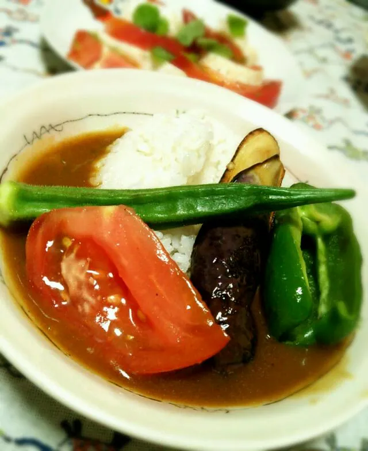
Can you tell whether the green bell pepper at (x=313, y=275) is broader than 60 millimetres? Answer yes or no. No.
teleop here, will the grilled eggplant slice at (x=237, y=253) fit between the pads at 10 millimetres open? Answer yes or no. No.
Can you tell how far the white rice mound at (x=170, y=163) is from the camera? 262 millimetres.
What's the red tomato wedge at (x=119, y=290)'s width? 40 millimetres.
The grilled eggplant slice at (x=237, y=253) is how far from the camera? 219 millimetres.
